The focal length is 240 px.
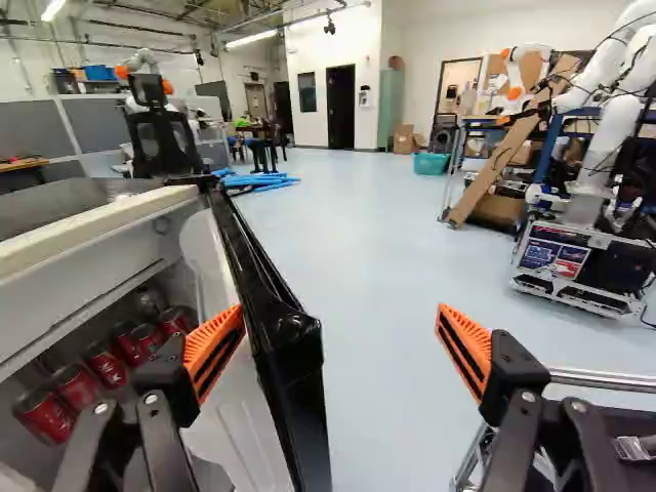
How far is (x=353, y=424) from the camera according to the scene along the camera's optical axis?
834mm

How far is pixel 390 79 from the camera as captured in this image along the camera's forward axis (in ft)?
18.83

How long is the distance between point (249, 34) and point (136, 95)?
8.01 metres

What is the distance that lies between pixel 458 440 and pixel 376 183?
11.202 ft

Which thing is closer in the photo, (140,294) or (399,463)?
(140,294)

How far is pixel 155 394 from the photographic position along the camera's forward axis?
0.10 m

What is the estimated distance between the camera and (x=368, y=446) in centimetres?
77.8

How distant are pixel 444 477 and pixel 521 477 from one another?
2.904ft

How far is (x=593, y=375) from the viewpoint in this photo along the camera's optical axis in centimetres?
37.4

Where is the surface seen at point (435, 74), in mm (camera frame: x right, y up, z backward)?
(2212, 4186, -5565)

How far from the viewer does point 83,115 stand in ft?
7.45

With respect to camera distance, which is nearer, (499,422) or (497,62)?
(499,422)

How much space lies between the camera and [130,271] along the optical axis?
443 millimetres

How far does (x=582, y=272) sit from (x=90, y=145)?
4.11 m

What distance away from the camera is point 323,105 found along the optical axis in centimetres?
685.9

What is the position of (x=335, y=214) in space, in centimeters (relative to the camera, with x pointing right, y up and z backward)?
(-3.2, 44.4, -261.0)

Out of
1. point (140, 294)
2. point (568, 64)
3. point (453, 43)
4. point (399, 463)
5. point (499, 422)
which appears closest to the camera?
point (499, 422)

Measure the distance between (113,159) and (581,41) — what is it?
24.378ft

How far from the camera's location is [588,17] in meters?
3.89

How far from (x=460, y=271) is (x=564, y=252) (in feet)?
1.78

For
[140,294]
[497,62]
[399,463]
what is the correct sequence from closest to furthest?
[140,294], [399,463], [497,62]

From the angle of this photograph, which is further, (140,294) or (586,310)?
(586,310)

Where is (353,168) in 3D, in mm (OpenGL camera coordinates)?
(287, 1750, -4875)
